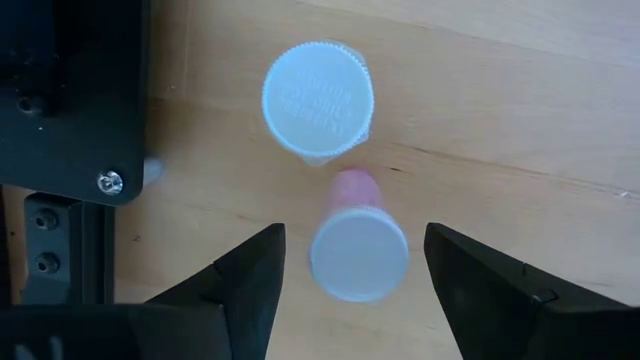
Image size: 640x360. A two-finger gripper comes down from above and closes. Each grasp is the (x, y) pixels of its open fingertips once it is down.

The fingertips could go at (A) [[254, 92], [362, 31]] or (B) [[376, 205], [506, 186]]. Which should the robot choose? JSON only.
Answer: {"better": "A", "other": "misses"}

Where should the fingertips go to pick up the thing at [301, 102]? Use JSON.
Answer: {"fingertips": [[226, 144], [438, 61]]}

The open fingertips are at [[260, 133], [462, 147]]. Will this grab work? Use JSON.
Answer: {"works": false, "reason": "slips"}

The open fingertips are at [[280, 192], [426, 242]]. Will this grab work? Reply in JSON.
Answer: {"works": true}

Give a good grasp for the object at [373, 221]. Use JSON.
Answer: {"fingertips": [[286, 223], [426, 210]]}

